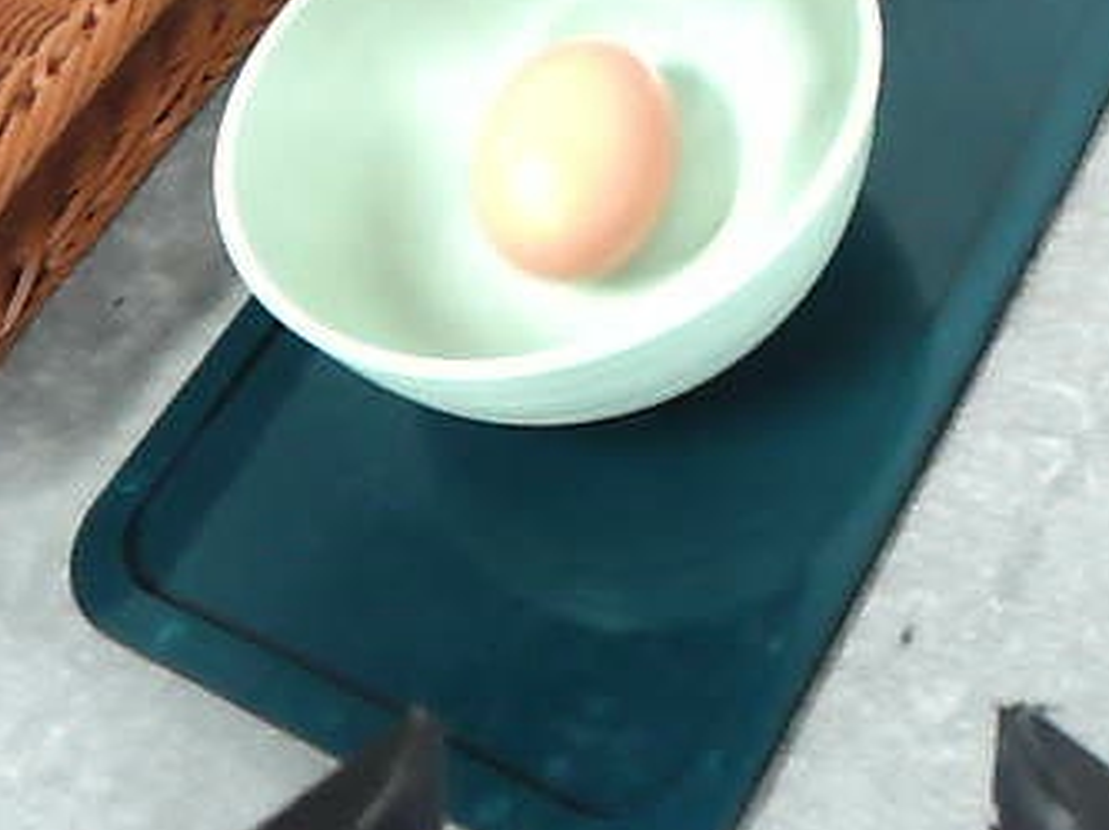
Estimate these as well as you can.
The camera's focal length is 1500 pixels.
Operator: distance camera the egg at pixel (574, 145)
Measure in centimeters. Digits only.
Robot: 31.1
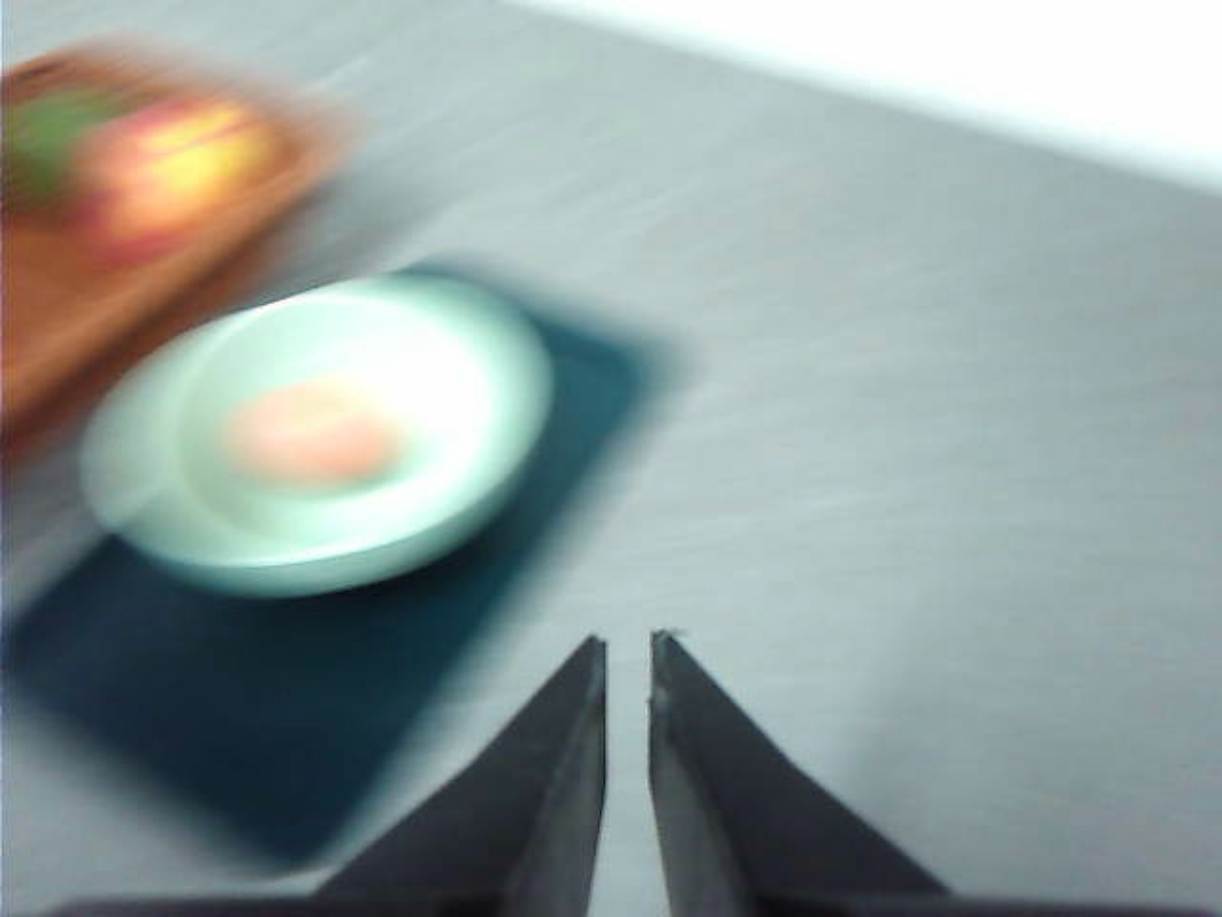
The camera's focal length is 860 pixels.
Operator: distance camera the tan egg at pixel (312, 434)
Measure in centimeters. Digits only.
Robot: 35.9
